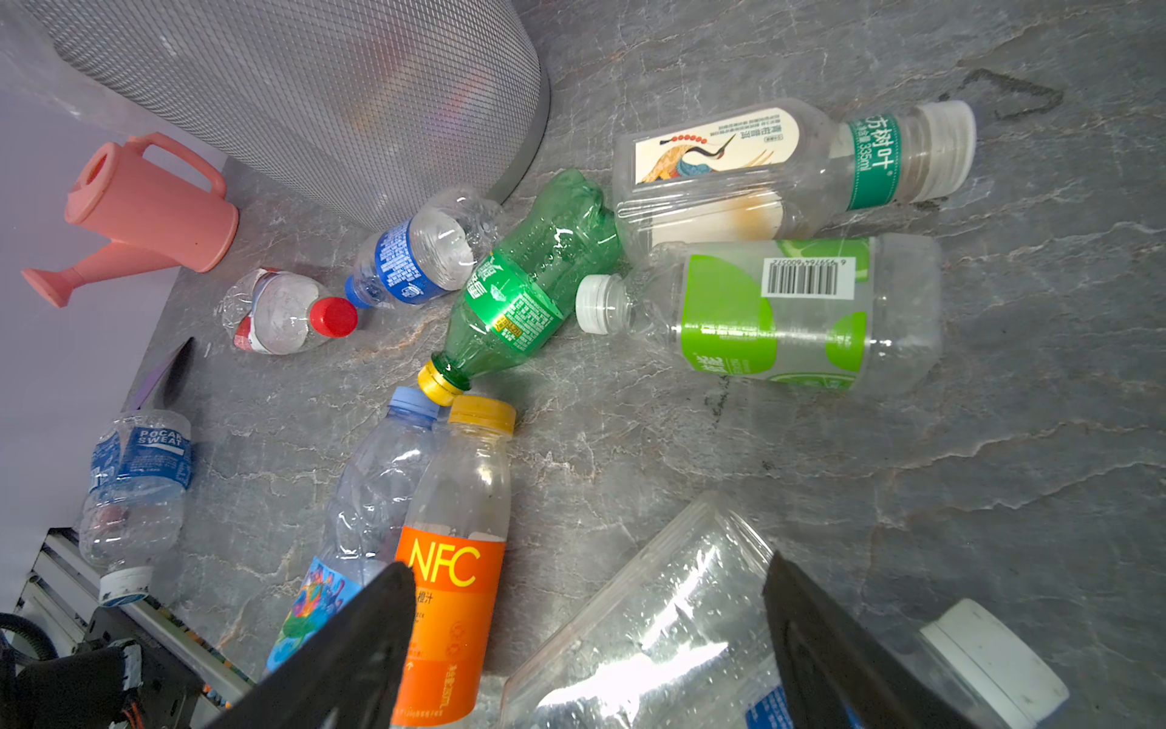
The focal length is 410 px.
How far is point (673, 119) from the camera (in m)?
0.291
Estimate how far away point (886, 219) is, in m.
0.216
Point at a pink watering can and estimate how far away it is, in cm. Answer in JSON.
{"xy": [167, 223], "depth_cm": 48.1}
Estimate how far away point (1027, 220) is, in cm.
19.1
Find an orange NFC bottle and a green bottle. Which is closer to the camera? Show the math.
Orange NFC bottle: pixel (451, 548), depth: about 20.8 cm
Green bottle: pixel (516, 305), depth: about 23.8 cm
Compare the depths: 20.8 < 23.8
Closer to the camera: orange NFC bottle
